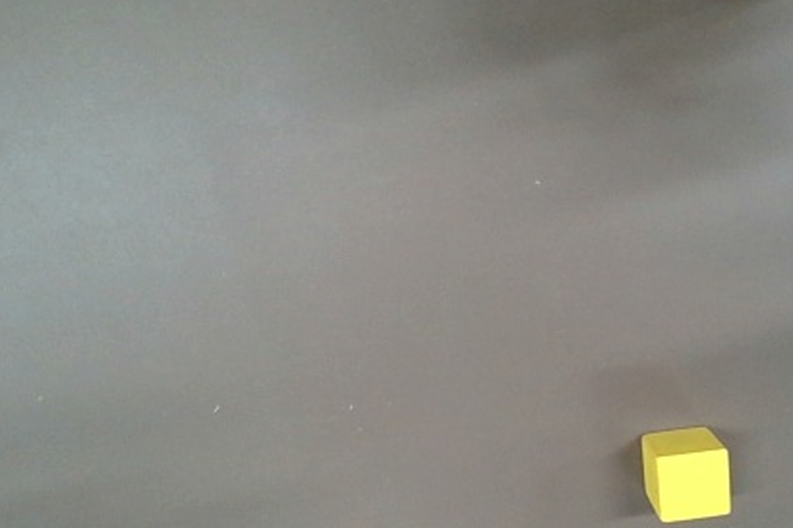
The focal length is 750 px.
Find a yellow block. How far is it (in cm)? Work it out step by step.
Pixel: (687, 467)
Endpoints: (682, 431), (691, 519)
Span in the image = √((691 - 682)² + (519 - 431)²) = 88 px
True span ≈ 6.3 cm
Distance = focal length × true span / span in the image = 750 × 6.3 / 88 = 53.7 cm
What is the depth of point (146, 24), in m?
0.49
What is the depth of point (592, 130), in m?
0.51
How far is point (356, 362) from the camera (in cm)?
54.4
